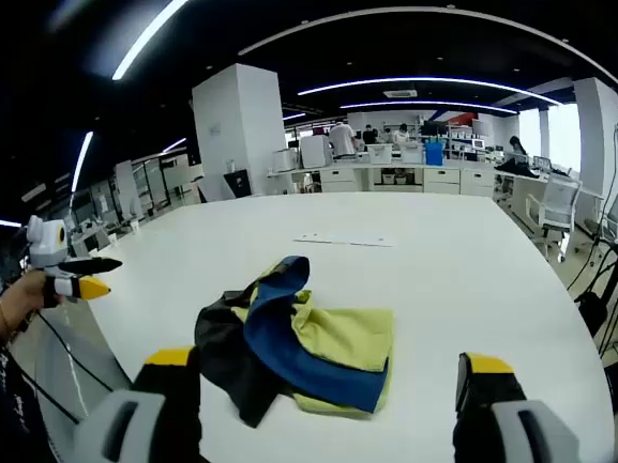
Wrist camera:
### How far is the point at x=336, y=144 from me, looking through this camera?
4.474 m

### From where this photo was taken, how far away is the point at x=457, y=78?
3.327 m

### please estimate depth for the point at x=371, y=319
0.321 m

